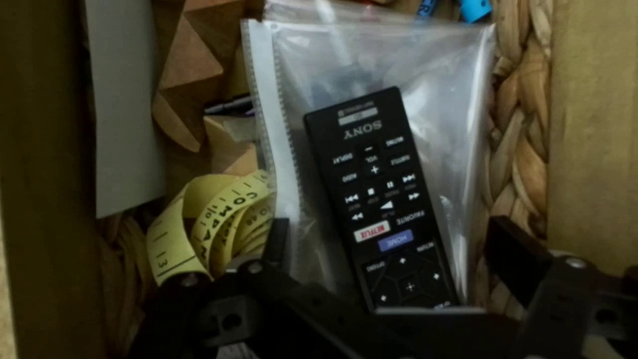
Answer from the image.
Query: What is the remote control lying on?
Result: A clear plastic bag
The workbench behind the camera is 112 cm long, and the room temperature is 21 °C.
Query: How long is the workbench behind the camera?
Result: The workbench is 112 cm long.
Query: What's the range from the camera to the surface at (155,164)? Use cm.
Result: 16 cm.
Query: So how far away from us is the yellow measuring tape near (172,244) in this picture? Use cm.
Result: 14 cm.
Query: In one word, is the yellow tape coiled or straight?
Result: Coiled
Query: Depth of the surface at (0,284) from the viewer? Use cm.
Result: 7 cm.
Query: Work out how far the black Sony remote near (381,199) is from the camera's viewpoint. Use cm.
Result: 15 cm.
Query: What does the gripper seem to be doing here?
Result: Reaching for an item in a basket
